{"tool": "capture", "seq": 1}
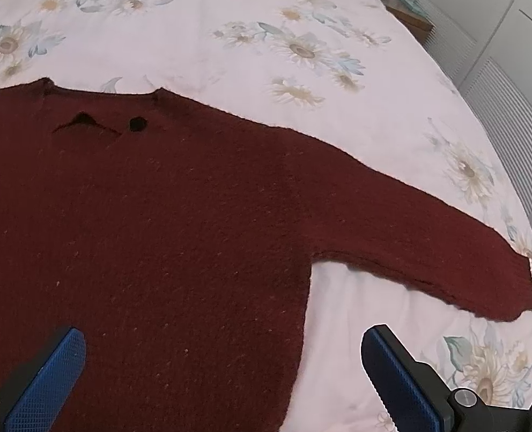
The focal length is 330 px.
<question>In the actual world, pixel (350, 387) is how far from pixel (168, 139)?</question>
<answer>317 mm.</answer>
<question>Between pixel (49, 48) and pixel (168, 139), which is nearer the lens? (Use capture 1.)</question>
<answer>Pixel (168, 139).</answer>
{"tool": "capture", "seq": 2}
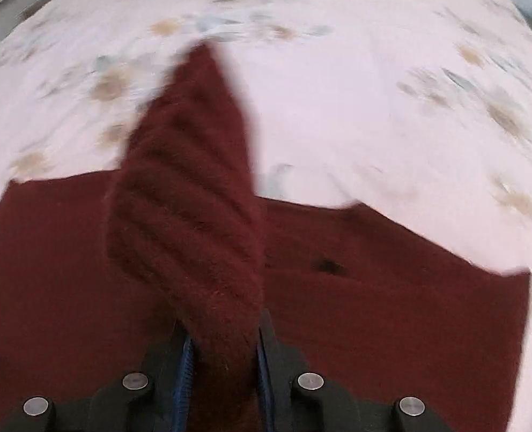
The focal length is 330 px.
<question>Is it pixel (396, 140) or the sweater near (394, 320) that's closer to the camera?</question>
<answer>The sweater near (394, 320).</answer>
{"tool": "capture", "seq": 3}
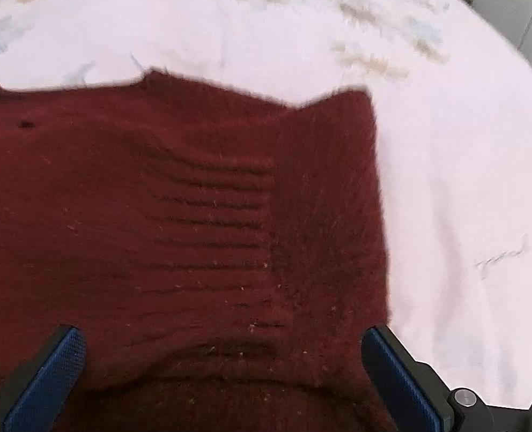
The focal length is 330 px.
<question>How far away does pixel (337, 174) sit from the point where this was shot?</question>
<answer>171 mm.</answer>
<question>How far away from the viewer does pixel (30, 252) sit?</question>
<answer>142 mm.</answer>
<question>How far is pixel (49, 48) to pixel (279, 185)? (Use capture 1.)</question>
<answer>456 mm.</answer>
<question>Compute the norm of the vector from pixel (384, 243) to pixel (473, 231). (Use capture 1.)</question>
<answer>194 mm.</answer>
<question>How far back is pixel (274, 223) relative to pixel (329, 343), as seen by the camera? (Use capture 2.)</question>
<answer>61 mm.</answer>
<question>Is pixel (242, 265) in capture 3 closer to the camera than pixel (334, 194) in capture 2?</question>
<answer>Yes.</answer>
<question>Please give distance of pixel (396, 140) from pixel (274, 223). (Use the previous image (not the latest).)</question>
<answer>174 mm.</answer>
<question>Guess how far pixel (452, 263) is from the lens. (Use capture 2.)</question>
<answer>237 mm.</answer>
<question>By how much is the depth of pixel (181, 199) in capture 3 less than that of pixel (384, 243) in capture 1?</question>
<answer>202 mm.</answer>
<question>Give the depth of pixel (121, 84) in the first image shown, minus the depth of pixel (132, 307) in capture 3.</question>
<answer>265 mm.</answer>
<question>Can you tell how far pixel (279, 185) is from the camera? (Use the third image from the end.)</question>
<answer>361 mm.</answer>
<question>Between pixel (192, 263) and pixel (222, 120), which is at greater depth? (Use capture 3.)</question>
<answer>Pixel (222, 120).</answer>
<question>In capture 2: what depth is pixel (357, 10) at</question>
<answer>548 mm.</answer>
